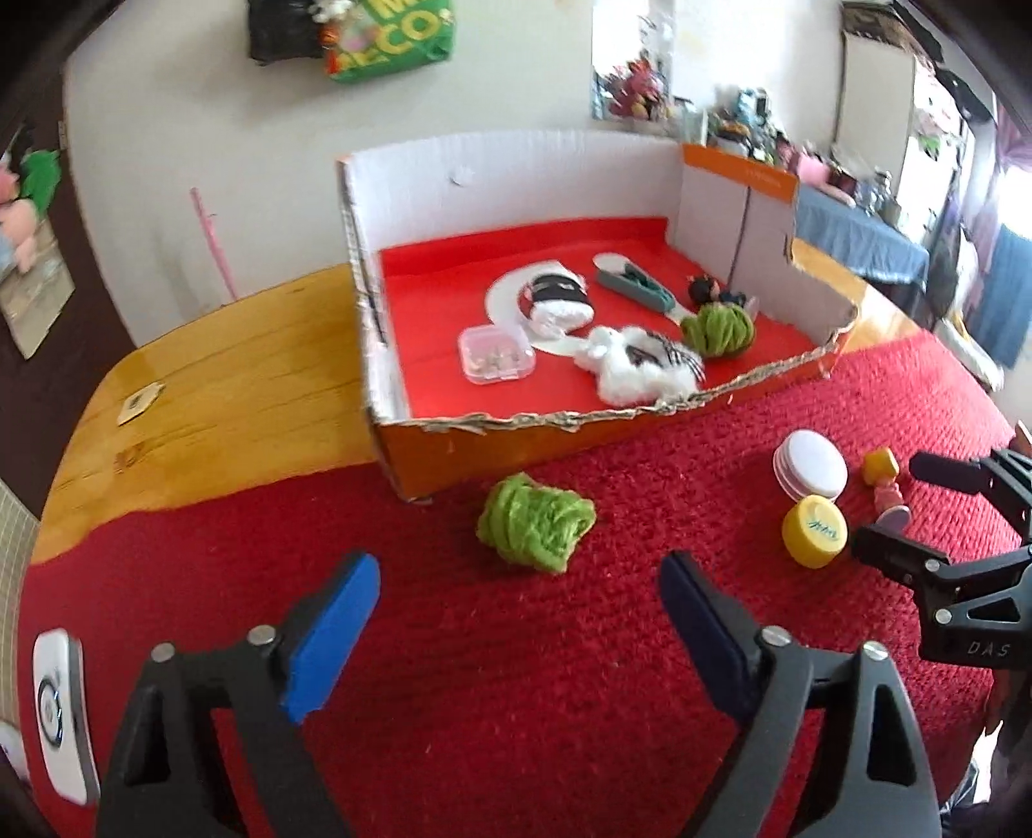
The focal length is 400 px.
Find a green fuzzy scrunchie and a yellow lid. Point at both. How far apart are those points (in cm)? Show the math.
Green fuzzy scrunchie: pixel (535, 525), depth ≈ 11.7 cm
Yellow lid: pixel (814, 534), depth ≈ 12.1 cm
Offset across the image ≈ 11.2 cm
Depth offset = 12.1 − 11.7 = 0.4 cm
Straight-line distance = √(offset across the image² + depth offset²) = √(11.2² + 0.4²) = 11.2 cm
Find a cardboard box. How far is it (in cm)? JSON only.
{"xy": [725, 211], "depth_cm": 24.5}
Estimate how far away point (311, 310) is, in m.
0.269
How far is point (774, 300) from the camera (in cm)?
23.4
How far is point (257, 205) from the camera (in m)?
0.835
